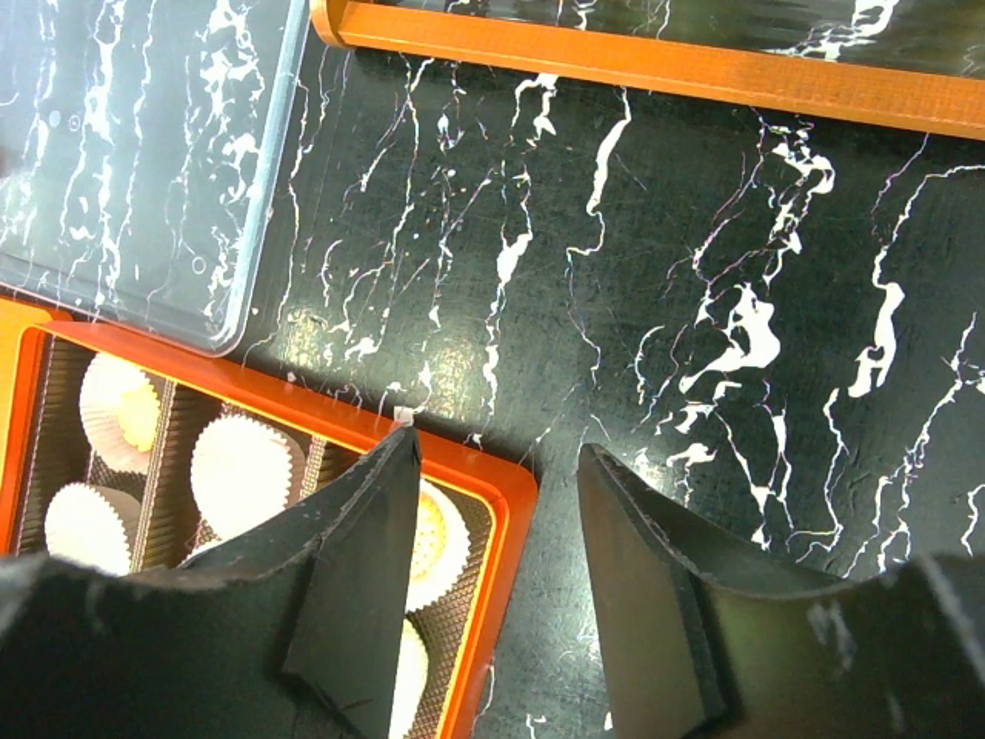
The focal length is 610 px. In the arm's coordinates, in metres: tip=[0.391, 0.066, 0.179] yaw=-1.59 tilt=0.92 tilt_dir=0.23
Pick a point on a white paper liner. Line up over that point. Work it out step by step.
White paper liner: pixel (248, 465)
Going straight down, the gripper lands at: (599, 416)
Error right in the image: about -0.192 m
Error up in the image: about -0.028 m
Image right, in the arm's axes = (cos(yaw), sin(yaw)) = (cos(-1.59), sin(-1.59)) = (-0.019, -1.000)
Image up, in the arm's axes = (-sin(yaw), cos(yaw)) = (1.000, -0.019)
Move = error right * image right + error up * image up = -0.192 * (-0.019, -1.000) + (-0.028) * (1.000, -0.019) = (-0.024, 0.193) m
Goal = tip + move = (0.391, 0.066) + (-0.024, 0.193) = (0.367, 0.259) m
Distance to move = sqrt((-0.024)^2 + 0.193^2) = 0.194 m
Lined up to begin with (within 0.02 m)? 0.194 >= 0.02, so no
